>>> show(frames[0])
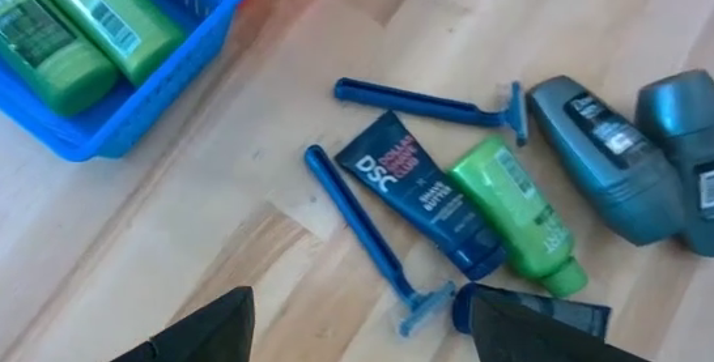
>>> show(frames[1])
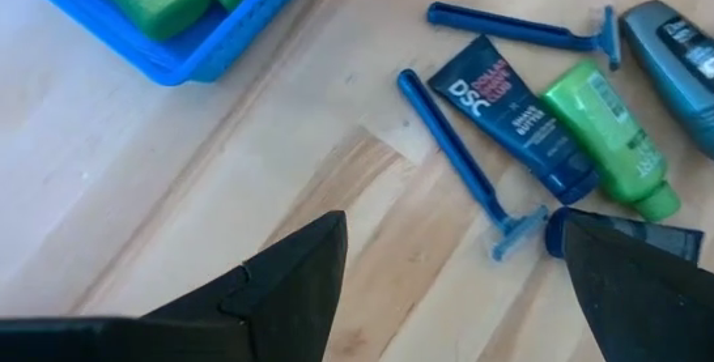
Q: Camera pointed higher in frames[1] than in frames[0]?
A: No.
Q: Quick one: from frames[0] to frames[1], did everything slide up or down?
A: Up.
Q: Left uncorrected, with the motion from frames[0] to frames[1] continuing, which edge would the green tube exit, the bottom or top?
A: Top.
